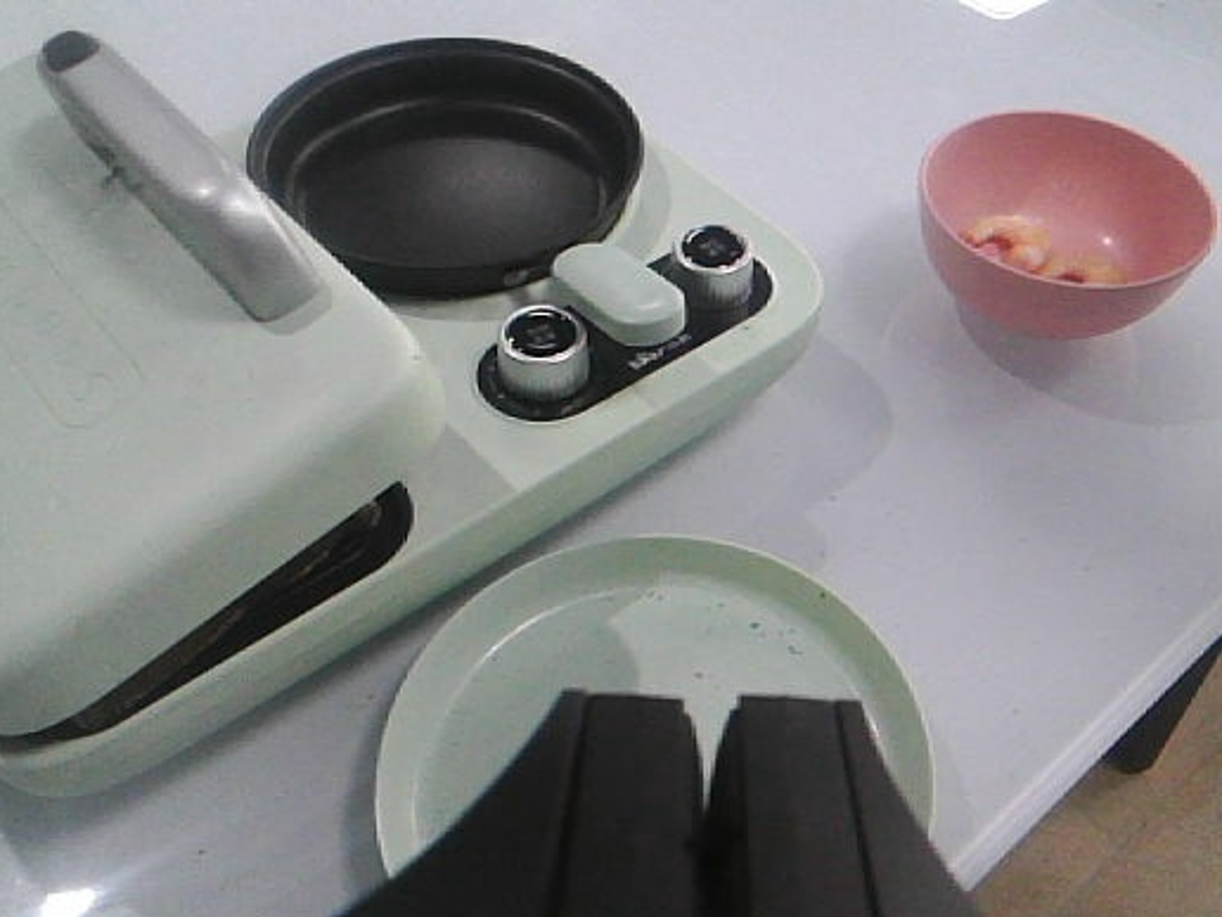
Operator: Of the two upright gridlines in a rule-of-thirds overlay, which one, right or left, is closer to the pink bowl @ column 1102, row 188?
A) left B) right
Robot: B) right
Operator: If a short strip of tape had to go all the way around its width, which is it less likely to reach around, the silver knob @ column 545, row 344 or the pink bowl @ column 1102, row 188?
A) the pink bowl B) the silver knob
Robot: A) the pink bowl
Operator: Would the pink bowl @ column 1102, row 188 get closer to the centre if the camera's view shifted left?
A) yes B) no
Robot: B) no
